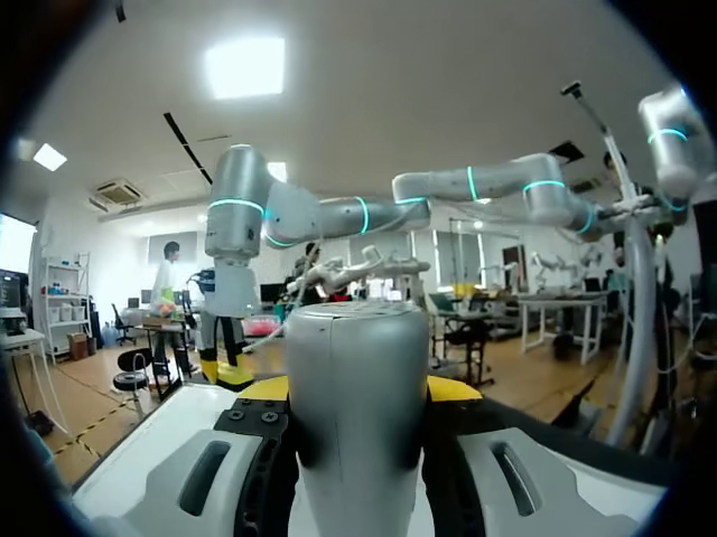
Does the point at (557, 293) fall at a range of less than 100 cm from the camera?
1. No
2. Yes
1.
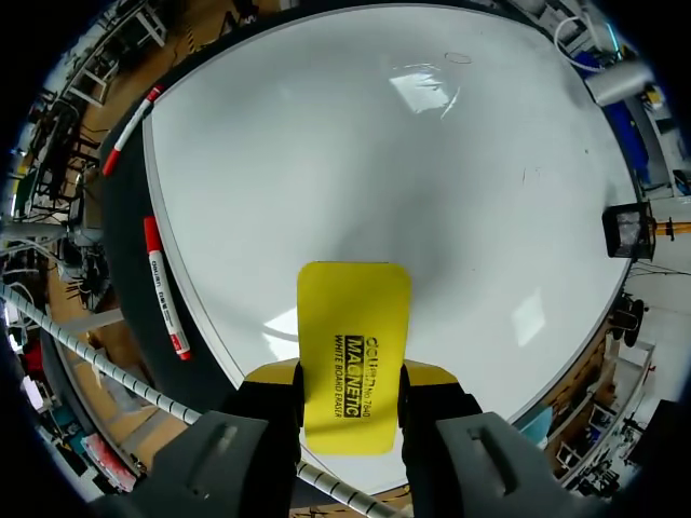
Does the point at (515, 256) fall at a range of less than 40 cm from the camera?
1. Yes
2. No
1.
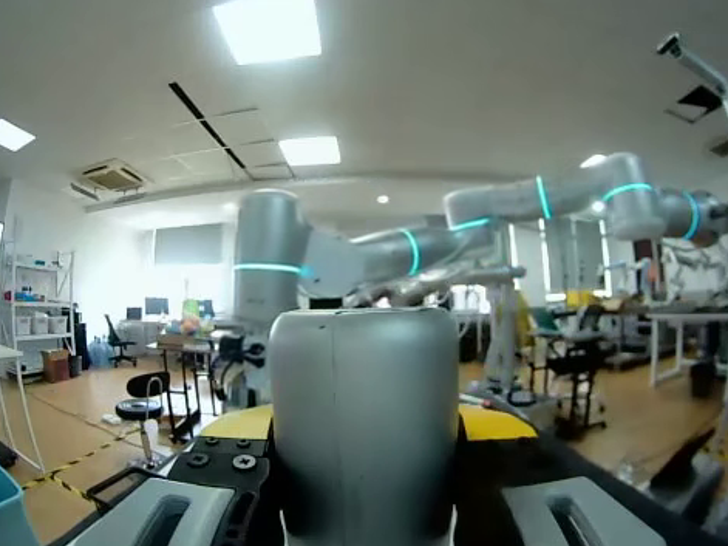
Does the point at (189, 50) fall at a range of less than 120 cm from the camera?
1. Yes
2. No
2.
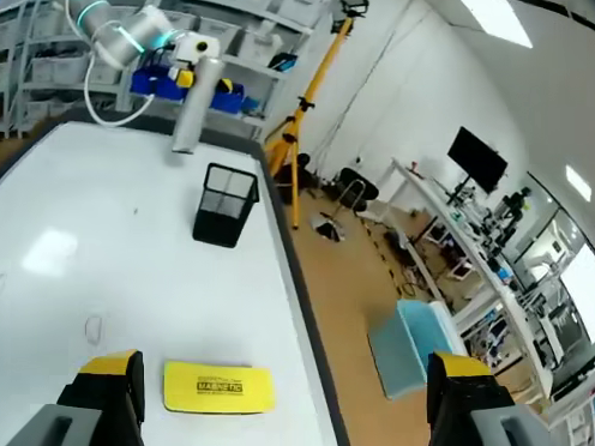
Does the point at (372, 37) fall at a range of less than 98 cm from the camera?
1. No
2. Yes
1.
